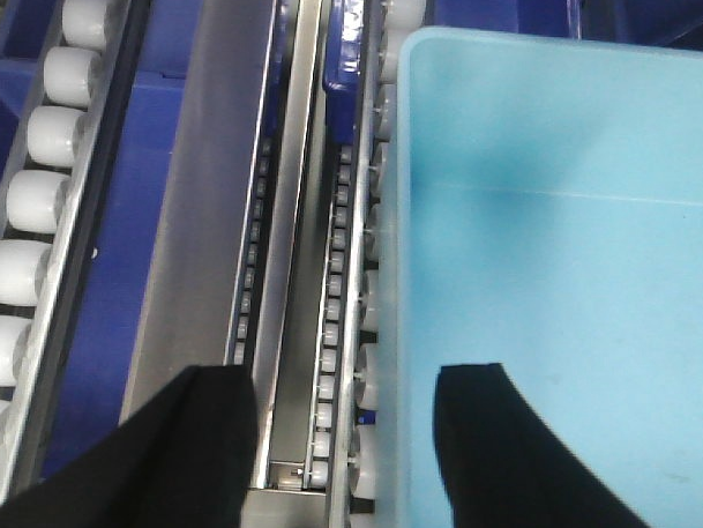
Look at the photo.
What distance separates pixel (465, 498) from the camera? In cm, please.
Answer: Looks like 8.6 centimeters.
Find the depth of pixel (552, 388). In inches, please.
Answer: Estimated at 10.5 inches.
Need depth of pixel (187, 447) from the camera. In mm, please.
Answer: It's roughly 87 millimeters from the lens.
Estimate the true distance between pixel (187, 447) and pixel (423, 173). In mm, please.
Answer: Roughly 211 millimeters in a straight line.
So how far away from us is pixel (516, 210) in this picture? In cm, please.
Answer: Close to 28.5 centimeters.
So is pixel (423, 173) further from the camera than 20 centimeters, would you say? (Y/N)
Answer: Y
